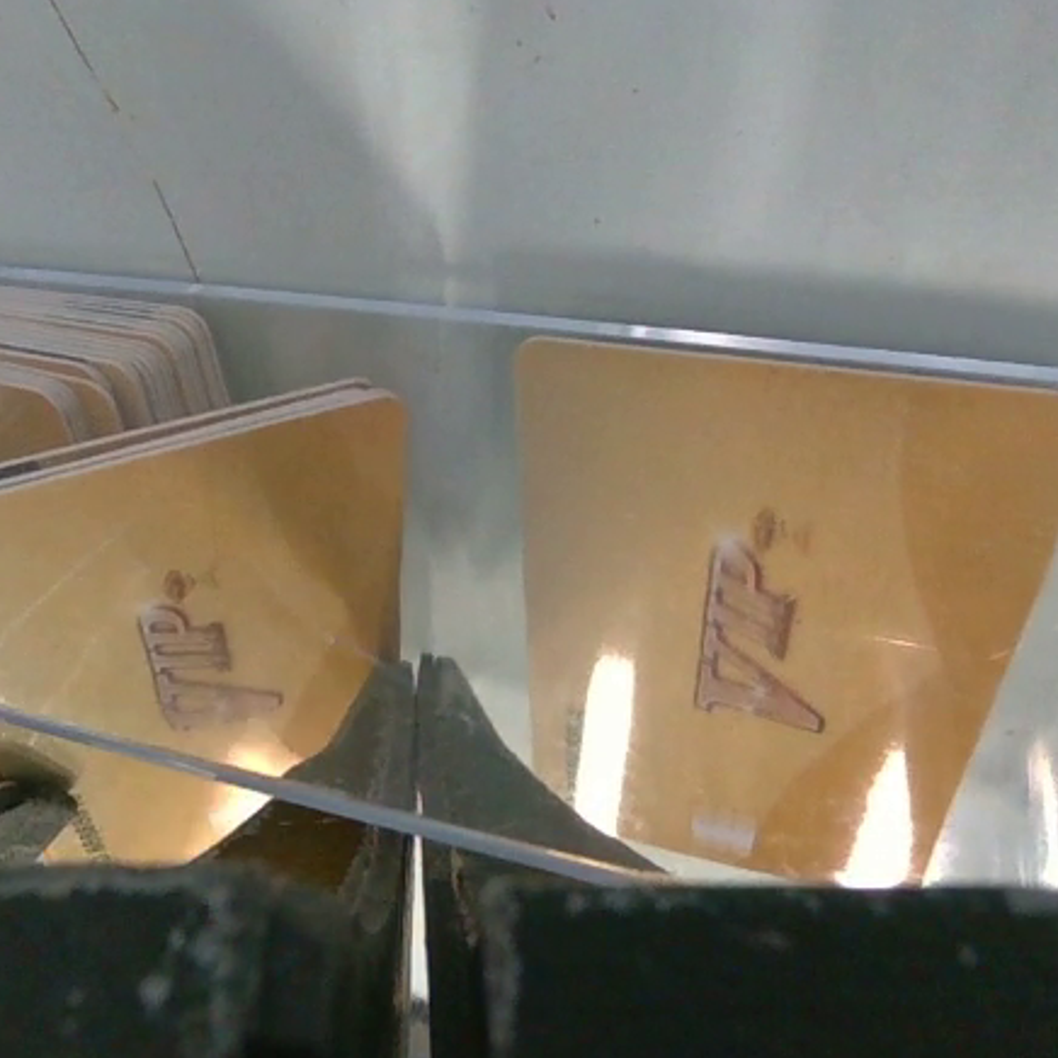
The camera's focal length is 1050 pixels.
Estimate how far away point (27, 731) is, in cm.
13.2
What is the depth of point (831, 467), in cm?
10.6
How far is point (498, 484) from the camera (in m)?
0.130
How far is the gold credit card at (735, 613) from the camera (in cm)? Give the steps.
True span ≈ 5.7 cm
Endpoints: (526, 591), (1016, 644)
Apparent span = √((1016 - 526)² + (644 - 591)²) = 493 px
Depth = focal length · true span / apparent span = 1050 · 5.7 / 493 = 12.1 cm
